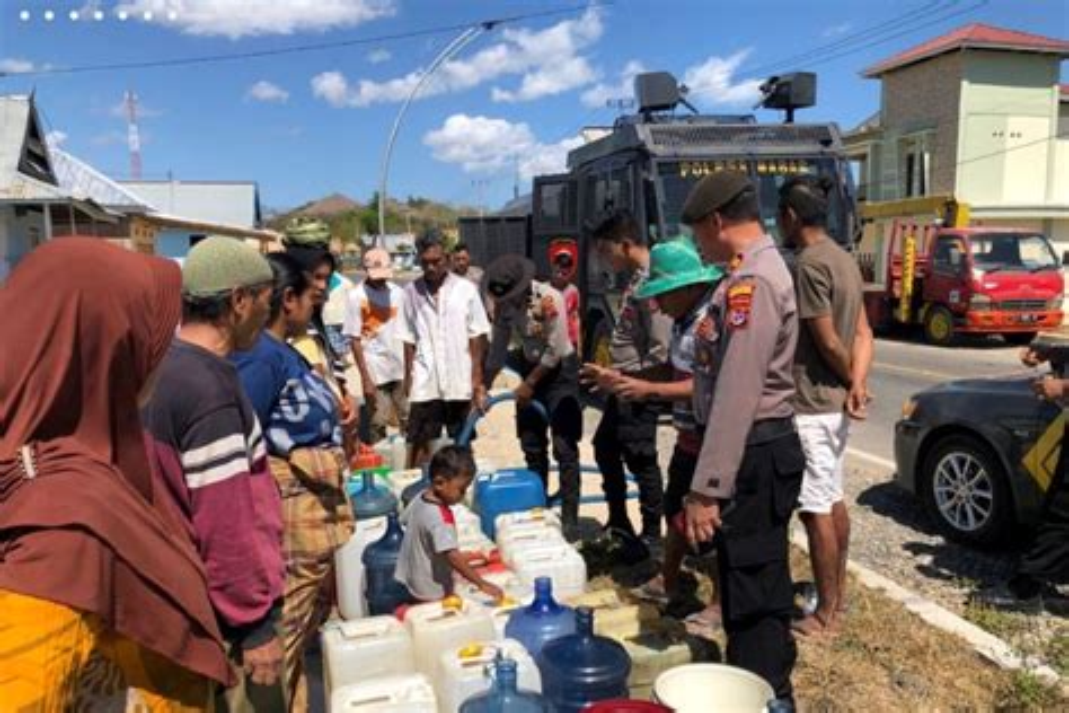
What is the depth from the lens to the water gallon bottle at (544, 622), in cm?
310.0
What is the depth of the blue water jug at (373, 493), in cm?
471.5
